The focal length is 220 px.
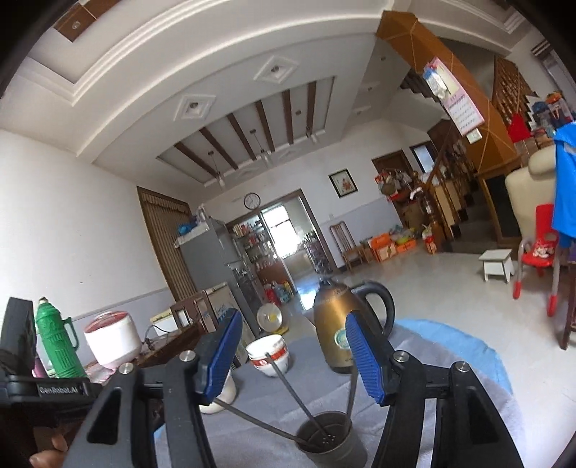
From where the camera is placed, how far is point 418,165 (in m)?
4.567

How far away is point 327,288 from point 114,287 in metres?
1.988

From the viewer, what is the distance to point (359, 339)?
0.096m

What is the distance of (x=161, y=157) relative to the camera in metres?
2.423

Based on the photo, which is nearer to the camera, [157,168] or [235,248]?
[157,168]

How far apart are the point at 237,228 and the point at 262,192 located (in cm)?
99.5

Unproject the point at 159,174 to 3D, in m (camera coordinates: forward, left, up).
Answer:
(2.694, 1.949, 1.176)

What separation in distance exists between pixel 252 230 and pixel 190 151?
2426 millimetres

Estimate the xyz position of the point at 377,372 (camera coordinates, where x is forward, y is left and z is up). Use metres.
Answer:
(0.072, -0.033, -0.045)

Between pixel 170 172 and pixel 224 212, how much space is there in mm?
1961

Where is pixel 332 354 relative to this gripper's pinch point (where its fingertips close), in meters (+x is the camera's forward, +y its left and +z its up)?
(0.363, -0.098, -0.205)

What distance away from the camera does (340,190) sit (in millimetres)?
4681

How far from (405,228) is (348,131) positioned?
264.2 cm

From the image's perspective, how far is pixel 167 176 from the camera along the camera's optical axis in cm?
286.6

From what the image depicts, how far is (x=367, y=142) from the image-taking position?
15.054 ft

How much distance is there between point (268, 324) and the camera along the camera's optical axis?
8.672 feet

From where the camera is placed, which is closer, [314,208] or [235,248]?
[235,248]

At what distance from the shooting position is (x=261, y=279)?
4.794m

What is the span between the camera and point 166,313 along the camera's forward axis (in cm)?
165.6

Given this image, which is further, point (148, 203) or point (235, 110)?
point (148, 203)

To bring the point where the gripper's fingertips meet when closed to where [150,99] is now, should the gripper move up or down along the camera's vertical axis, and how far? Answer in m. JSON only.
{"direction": "up", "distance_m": 1.452}

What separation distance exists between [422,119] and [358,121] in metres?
1.719

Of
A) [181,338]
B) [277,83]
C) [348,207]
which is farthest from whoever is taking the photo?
[348,207]

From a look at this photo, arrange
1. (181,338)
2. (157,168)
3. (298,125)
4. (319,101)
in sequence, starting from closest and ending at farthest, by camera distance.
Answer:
(181,338), (157,168), (319,101), (298,125)

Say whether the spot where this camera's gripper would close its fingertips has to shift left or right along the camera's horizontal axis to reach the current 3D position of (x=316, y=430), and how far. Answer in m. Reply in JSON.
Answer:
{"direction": "right", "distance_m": 0.036}

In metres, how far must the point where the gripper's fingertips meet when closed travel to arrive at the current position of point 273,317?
2.660

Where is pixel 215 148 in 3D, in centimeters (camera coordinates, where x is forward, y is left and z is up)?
(290.4, 113.0, 158.3)
